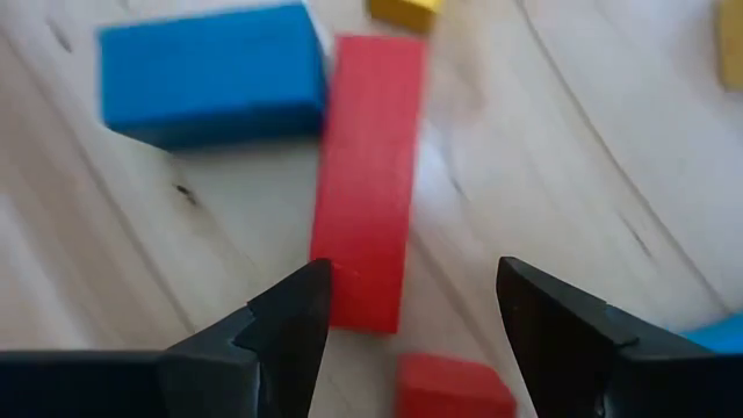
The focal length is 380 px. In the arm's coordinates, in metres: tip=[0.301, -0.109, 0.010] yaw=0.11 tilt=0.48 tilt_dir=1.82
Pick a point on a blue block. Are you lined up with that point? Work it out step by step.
Blue block: at (213, 79)
Spot straight below the gripper: (411, 271)
Gap right in the picture ≈ -0.055 m
Gap up in the picture ≈ 0.053 m
Picture right, in the arm's axes = (cos(yaw), sin(yaw)) = (cos(0.11), sin(0.11)) = (0.994, 0.110)
Picture up, in the arm's axes = (-sin(yaw), cos(yaw)) = (-0.110, 0.994)
Move = gap right * picture right + gap up * picture up = -0.055 * (0.994, 0.110) + 0.053 * (-0.110, 0.994) = (-0.061, 0.047) m
New position = tip + move = (0.301, -0.109) + (-0.061, 0.047) = (0.240, -0.062) m
Length of the move = sqrt((-0.061)^2 + 0.047^2) = 0.077 m
Lined up (within 0.02 m)? 0.077 >= 0.02, so no
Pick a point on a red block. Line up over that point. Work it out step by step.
Red block: at (367, 161)
Spot straight below the gripper: (411, 271)
Gap right in the picture ≈ -0.013 m
Gap up in the picture ≈ 0.033 m
Picture right, in the arm's axes = (cos(yaw), sin(yaw)) = (cos(0.11), sin(0.11)) = (0.994, 0.110)
Picture up, in the arm's axes = (-sin(yaw), cos(yaw)) = (-0.110, 0.994)
Move = gap right * picture right + gap up * picture up = -0.013 * (0.994, 0.110) + 0.033 * (-0.110, 0.994) = (-0.017, 0.031) m
New position = tip + move = (0.301, -0.109) + (-0.017, 0.031) = (0.284, -0.078) m
Length of the move = sqrt((-0.017)^2 + 0.031^2) = 0.035 m
Already lined up (within 0.02 m)? 0.035 >= 0.02, so no
